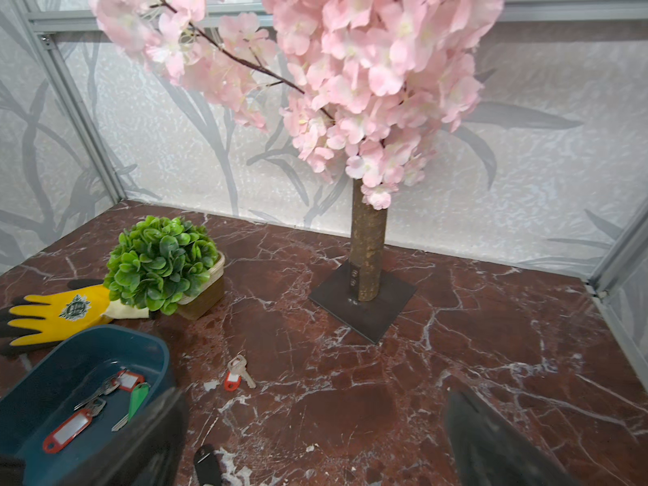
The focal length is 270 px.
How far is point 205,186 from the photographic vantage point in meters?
0.709

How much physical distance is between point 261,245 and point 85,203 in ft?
1.783

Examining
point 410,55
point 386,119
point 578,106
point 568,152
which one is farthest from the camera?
point 568,152

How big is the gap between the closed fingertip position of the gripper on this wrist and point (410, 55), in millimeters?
199

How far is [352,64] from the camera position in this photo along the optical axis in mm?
209

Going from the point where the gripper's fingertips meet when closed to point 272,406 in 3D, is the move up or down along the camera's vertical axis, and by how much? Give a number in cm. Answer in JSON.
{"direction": "down", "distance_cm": 14.9}

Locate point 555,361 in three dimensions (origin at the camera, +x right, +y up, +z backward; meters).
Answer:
(0.334, -0.160, -0.404)

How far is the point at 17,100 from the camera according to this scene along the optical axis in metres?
0.575

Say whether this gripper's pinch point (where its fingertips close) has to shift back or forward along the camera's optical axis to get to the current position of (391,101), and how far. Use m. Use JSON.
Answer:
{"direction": "forward", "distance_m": 0.140}

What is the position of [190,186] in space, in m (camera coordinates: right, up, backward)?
(-0.360, 0.142, -0.723)

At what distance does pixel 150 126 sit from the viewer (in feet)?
2.160

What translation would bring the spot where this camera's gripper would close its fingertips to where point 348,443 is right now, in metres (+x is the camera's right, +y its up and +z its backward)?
(0.031, -0.171, -0.230)

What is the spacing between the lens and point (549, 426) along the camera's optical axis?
0.341 m

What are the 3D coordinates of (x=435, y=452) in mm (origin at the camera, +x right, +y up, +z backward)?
(128, -227, -318)

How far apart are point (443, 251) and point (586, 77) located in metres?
0.330

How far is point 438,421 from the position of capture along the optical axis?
1.125ft

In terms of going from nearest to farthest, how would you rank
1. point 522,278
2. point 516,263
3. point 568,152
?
point 568,152
point 522,278
point 516,263

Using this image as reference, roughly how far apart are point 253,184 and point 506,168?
52.7 centimetres

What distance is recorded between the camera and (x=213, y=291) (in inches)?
18.11

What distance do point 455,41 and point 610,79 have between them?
383mm

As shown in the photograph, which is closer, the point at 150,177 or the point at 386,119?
the point at 386,119

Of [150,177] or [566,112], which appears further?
[150,177]

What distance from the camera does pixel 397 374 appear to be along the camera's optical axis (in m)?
0.388

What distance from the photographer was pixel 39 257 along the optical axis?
57.8 cm

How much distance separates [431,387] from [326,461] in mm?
165

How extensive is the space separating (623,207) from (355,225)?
469 mm

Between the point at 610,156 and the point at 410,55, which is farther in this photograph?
the point at 610,156
